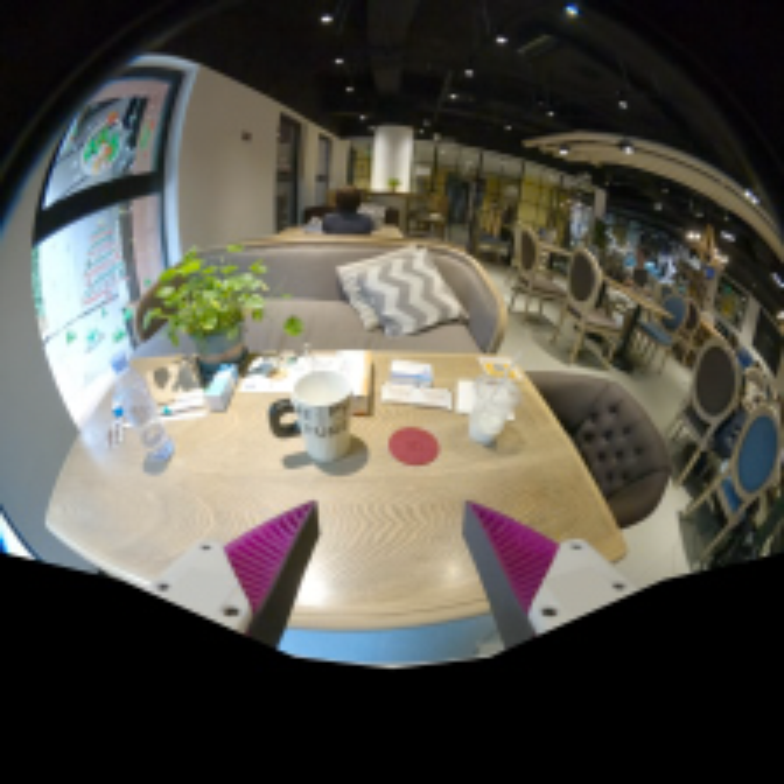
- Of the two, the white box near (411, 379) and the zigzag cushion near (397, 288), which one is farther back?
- The zigzag cushion is the farther one.
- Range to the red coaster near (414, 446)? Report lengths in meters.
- Looks like 0.540 m.
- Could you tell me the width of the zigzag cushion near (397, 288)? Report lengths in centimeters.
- Roughly 45.9 cm.
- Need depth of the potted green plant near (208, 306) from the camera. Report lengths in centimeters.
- That's 53.3 cm.
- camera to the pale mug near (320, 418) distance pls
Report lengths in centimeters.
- I'd say 42.4 cm.
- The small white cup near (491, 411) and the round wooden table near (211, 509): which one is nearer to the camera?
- It looks like the round wooden table is nearer.
